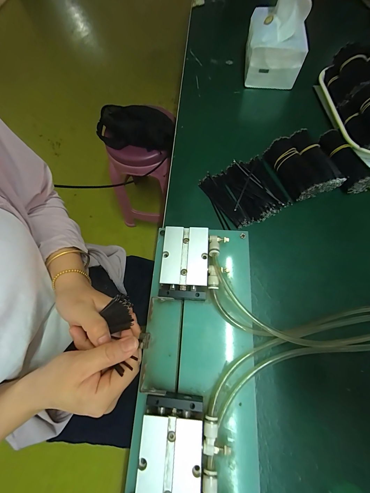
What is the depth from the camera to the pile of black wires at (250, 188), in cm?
31.9
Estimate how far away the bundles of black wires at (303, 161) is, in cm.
32.0
